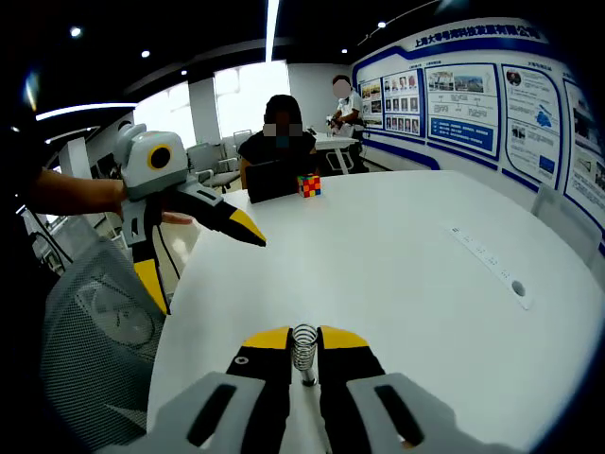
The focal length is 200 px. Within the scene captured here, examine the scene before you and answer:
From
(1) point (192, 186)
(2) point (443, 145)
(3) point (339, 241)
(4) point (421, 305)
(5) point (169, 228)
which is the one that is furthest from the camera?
(5) point (169, 228)

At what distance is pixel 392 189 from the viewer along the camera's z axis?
1.957 feet

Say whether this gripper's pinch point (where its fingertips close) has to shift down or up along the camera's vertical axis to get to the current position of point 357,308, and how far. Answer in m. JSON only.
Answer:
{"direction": "down", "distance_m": 0.036}

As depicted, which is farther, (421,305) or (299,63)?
(299,63)

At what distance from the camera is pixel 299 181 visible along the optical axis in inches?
22.95

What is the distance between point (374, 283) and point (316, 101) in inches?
183.13

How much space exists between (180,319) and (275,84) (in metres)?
4.711

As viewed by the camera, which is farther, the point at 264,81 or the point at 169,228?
the point at 264,81

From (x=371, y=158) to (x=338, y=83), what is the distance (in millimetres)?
2146

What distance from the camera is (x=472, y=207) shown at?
1.509ft

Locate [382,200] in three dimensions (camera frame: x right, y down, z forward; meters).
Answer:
(0.214, -0.096, 0.527)

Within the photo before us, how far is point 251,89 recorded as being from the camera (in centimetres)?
340.5

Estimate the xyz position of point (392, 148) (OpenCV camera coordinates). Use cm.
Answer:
(153.1, -152.1, 305.6)

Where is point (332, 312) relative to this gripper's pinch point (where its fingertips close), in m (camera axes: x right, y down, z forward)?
(0.030, 0.039, 0.116)

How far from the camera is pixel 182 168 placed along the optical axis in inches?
7.17

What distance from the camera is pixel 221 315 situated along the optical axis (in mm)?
246

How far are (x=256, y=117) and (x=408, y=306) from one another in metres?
4.612

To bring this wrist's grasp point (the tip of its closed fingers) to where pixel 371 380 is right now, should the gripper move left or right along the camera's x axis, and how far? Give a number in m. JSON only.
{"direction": "right", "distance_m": 0.019}

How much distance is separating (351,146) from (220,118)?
3136 millimetres

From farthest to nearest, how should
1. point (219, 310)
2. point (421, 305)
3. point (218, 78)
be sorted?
point (218, 78) > point (219, 310) > point (421, 305)

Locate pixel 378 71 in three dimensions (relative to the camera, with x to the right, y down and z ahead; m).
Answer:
(1.324, -2.971, 2.556)

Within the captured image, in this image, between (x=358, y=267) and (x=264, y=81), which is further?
(x=264, y=81)

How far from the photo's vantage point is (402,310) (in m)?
0.227

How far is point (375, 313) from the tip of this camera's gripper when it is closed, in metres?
0.142

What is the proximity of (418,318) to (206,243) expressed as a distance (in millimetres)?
429

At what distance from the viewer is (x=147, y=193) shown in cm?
15.7

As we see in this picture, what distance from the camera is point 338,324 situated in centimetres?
22.4
